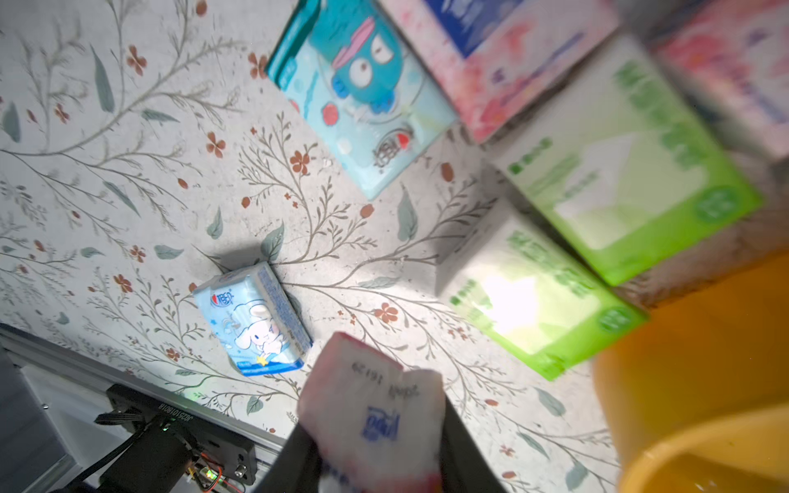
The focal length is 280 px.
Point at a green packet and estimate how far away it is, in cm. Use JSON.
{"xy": [511, 281], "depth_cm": 12.6}
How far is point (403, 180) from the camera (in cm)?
15.2
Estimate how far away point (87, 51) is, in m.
0.17
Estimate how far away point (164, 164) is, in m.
0.19
